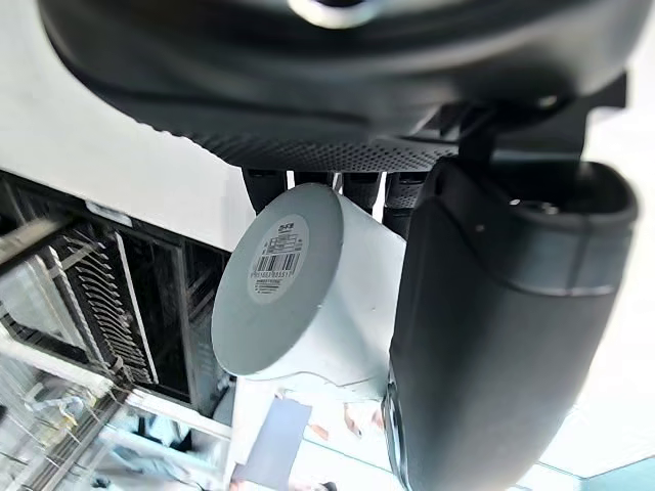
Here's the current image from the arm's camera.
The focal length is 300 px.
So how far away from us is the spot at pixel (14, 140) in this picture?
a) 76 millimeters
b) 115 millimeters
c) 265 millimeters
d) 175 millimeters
c
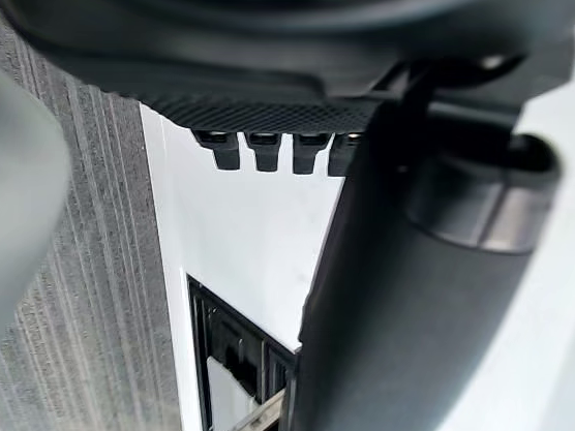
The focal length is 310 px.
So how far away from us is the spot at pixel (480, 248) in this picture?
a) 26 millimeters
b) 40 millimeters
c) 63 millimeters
b
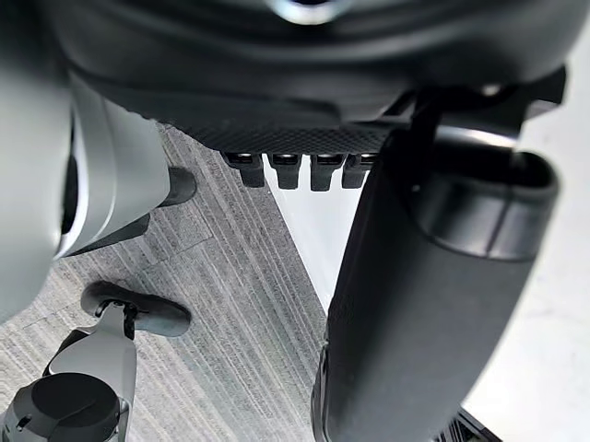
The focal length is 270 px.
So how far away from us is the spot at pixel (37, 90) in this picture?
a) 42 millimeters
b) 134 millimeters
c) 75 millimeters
c
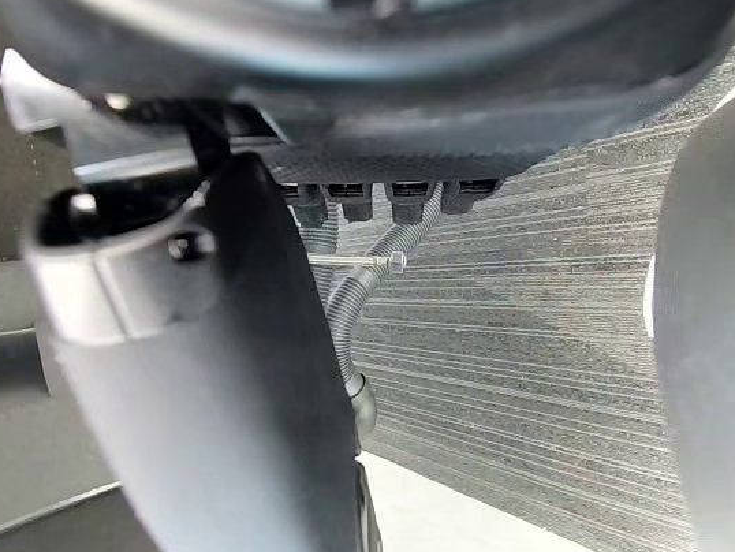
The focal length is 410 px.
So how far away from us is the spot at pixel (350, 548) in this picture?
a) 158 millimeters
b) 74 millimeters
b
